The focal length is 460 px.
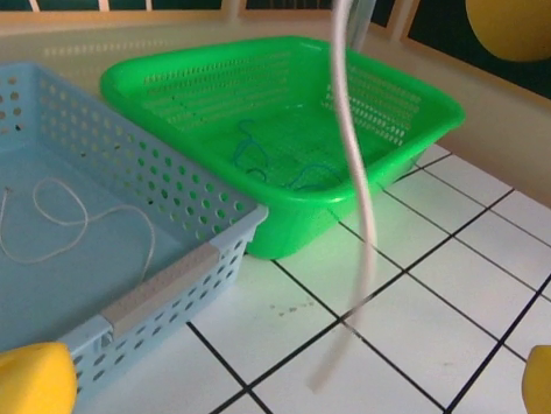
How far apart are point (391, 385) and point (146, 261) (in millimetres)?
208

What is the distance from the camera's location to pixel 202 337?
0.328 meters

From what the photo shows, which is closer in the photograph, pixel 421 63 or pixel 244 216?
pixel 244 216

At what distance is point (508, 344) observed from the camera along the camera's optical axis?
1.255ft

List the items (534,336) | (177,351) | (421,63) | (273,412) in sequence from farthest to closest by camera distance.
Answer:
(421,63) > (534,336) > (177,351) > (273,412)

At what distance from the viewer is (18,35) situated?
46.3cm

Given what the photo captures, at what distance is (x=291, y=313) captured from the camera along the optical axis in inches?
14.31

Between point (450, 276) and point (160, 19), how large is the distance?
0.445m

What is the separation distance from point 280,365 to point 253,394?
0.030m

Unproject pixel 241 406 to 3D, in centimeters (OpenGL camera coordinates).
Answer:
(-2.1, -12.6, -29.3)

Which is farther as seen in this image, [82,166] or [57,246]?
[82,166]

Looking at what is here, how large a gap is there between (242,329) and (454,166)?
431 millimetres

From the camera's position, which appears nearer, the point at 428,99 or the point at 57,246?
the point at 57,246

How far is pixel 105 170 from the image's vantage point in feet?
1.393

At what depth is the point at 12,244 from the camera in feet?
1.170

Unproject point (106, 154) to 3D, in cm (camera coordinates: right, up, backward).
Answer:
(-15.1, 4.7, -41.6)

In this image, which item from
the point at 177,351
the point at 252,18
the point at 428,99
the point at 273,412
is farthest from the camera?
the point at 252,18

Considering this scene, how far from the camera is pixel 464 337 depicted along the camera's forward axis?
0.378 meters

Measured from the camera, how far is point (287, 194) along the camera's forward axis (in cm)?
32.0

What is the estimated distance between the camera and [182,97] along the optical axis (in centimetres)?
50.4

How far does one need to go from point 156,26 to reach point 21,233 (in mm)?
315

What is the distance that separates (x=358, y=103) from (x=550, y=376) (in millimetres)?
585

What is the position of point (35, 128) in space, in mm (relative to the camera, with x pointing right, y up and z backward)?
(-236, 77, -459)
